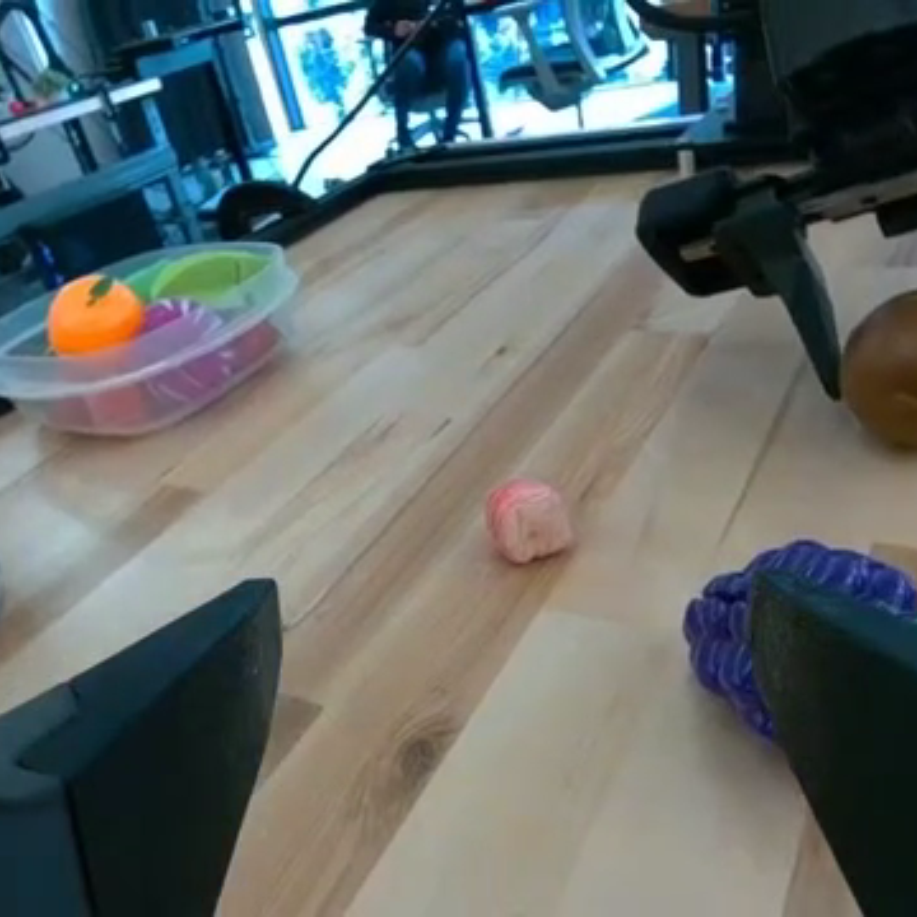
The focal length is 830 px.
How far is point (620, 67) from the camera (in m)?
3.431
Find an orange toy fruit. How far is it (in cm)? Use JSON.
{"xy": [95, 319], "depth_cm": 43.7}
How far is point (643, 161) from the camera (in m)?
0.669
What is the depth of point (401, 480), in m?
0.345
